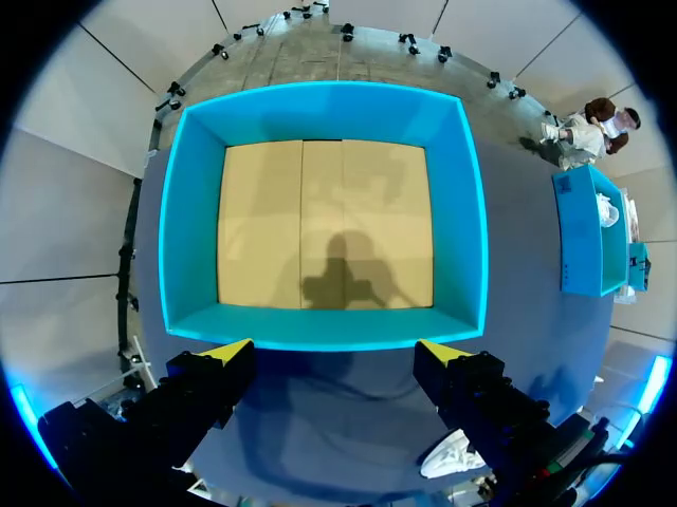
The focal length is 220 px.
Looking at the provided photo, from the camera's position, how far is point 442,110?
0.230 m

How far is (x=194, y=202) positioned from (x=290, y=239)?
0.160 meters

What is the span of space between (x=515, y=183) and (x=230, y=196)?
1.866 feet

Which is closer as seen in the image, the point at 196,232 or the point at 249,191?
the point at 196,232

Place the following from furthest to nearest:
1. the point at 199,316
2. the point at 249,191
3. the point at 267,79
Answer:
1. the point at 267,79
2. the point at 249,191
3. the point at 199,316

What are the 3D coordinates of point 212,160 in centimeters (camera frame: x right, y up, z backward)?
(-20.3, 16.2, -29.9)

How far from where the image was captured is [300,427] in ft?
1.123

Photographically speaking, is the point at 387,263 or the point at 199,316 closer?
the point at 199,316

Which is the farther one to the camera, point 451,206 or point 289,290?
point 289,290

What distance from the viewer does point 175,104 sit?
1.093 meters

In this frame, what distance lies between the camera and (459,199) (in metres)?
0.250

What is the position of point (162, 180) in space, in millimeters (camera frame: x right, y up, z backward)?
(-364, 165, -340)

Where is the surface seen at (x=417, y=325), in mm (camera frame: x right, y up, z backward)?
(97, -81, -248)

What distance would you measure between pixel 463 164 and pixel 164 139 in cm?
187.3

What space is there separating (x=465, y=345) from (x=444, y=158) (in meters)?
0.327

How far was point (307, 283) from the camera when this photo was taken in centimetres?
34.0

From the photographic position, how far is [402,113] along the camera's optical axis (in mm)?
254

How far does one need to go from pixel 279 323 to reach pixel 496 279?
0.386 metres

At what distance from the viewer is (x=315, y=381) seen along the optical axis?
343mm

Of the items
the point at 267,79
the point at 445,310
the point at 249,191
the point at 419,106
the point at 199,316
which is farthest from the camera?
the point at 267,79

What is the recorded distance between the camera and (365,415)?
34.3 centimetres

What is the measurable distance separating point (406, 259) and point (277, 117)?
29.2 cm

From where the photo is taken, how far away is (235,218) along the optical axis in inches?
13.33
